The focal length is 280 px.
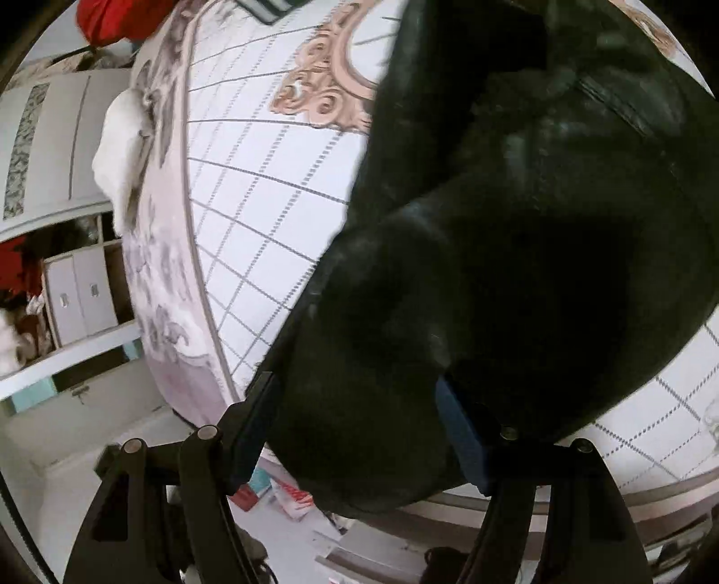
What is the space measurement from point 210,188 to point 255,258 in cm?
11.0

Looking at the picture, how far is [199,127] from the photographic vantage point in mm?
240

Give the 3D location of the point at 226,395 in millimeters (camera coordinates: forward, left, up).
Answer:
(363, 198, -134)

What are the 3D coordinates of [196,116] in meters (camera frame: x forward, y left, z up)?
(0.239, 0.204, 0.239)

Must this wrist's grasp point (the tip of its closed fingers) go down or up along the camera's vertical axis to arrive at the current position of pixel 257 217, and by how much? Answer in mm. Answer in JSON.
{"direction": "up", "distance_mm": 114}

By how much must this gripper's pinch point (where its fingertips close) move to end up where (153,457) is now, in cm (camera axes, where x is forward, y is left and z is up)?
(-7.2, 6.4, -1.0)

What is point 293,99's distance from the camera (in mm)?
169

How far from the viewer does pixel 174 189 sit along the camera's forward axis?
0.299 metres

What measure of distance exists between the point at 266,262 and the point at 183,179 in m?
0.204

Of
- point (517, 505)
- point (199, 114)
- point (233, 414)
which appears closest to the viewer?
point (517, 505)

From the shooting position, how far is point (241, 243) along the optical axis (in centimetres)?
23.9

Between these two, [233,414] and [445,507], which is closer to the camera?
[233,414]

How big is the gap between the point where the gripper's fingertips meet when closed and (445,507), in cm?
20.6

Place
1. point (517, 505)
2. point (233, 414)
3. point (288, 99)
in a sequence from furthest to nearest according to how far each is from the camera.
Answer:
1. point (288, 99)
2. point (233, 414)
3. point (517, 505)

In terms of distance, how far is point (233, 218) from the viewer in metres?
0.237

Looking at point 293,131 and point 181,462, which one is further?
point 293,131

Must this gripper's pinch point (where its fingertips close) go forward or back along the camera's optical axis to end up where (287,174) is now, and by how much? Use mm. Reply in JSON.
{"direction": "forward", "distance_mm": 62}

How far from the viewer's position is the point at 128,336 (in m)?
1.117

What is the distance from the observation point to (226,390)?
0.354 metres

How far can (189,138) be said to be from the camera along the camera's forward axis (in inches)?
10.05

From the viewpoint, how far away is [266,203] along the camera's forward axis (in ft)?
0.689

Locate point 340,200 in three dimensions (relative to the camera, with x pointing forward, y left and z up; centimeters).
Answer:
(17.5, 1.2, 7.1)

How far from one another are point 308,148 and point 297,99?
0.049 metres

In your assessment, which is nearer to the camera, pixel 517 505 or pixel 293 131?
pixel 517 505

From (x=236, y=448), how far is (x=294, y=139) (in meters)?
0.204

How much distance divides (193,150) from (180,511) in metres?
0.491

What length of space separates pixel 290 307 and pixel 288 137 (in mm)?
141
